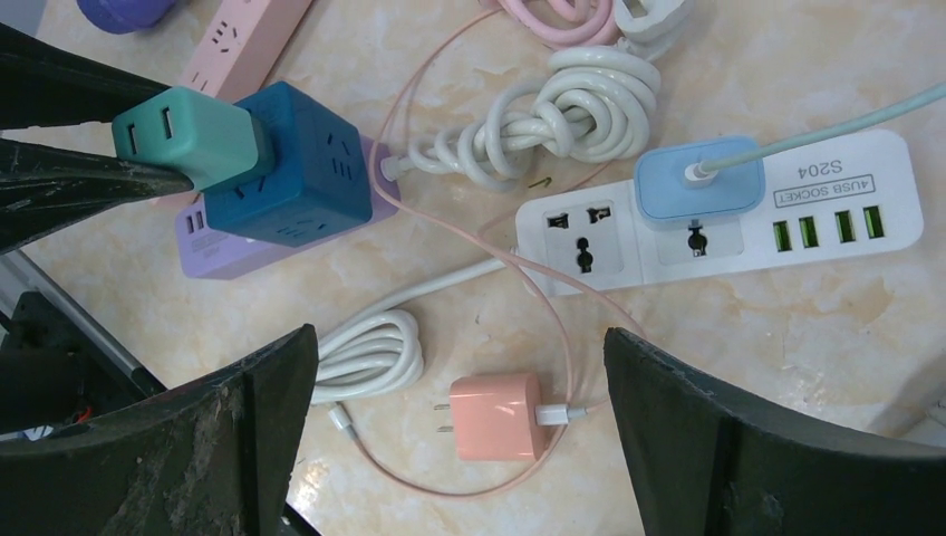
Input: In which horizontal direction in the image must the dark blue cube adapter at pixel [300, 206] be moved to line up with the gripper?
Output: right
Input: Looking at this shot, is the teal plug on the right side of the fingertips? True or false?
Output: false
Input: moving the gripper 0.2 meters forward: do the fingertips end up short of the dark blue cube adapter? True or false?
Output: false
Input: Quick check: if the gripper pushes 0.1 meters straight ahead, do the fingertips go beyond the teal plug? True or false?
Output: true
